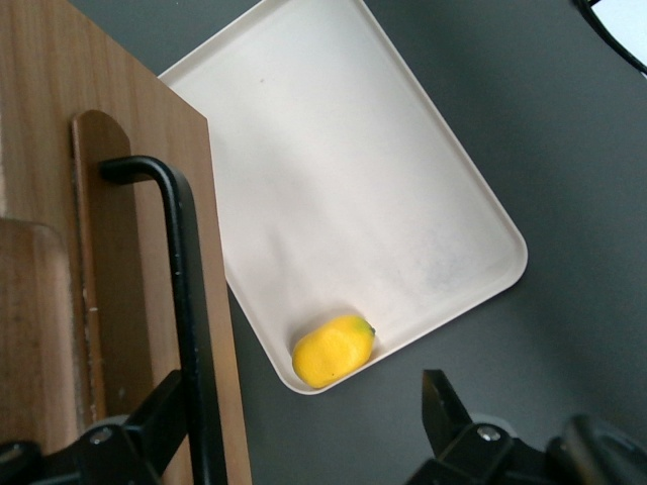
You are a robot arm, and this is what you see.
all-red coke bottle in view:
no
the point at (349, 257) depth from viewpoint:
0.391 metres
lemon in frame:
yes
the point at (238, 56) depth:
0.423 metres
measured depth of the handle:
0.136 metres
